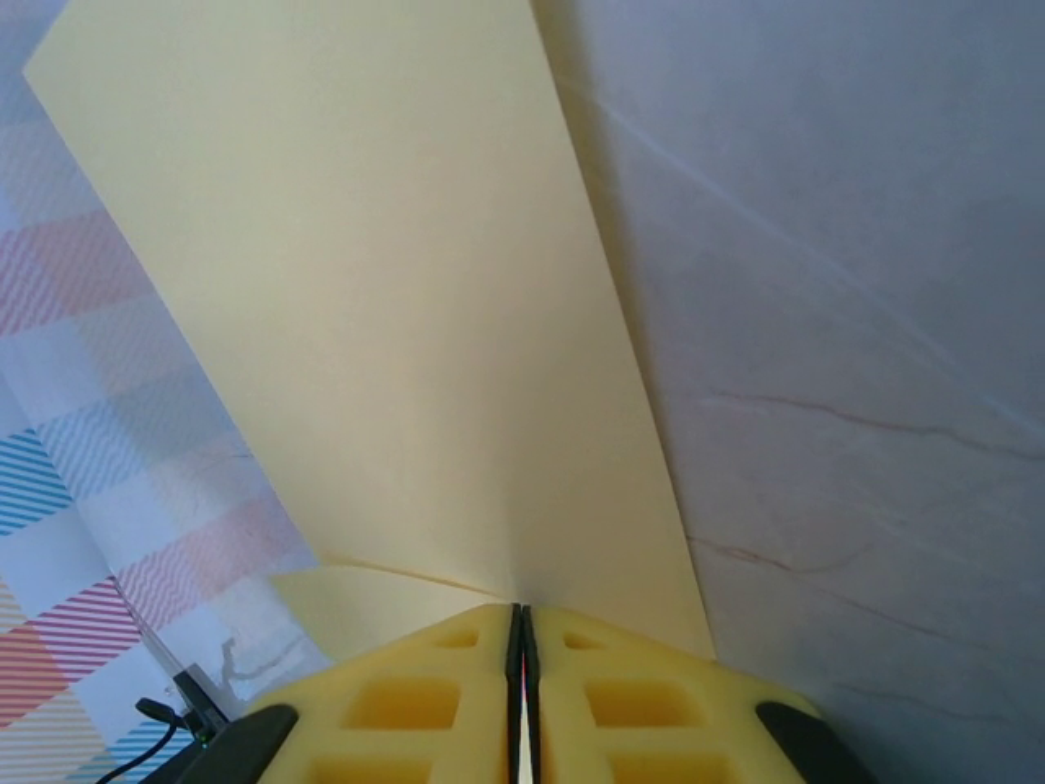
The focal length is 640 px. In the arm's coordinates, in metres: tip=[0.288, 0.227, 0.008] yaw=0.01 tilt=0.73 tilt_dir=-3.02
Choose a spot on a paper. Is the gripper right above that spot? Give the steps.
Paper: pixel (343, 187)
Spot straight below the gripper: (537, 624)
Offset right in the picture ~ -0.028 m
Offset up in the picture ~ 0.060 m
Picture right, in the arm's axes = (cos(yaw), sin(yaw)) = (cos(0.01), sin(0.01)) = (1.000, 0.010)
Picture up, in the arm's axes = (-sin(yaw), cos(yaw)) = (-0.010, 1.000)
Move = offset right * picture right + offset up * picture up = -0.028 * (1.000, 0.010) + 0.060 * (-0.010, 1.000) = (-0.029, 0.060) m
Target = tip + move = (0.288, 0.227) + (-0.029, 0.060) = (0.259, 0.287) m
Length of the move = sqrt((-0.029)**2 + 0.060**2) = 0.067 m
Lined up (within 0.02 m)? 0.067 >= 0.02, so no
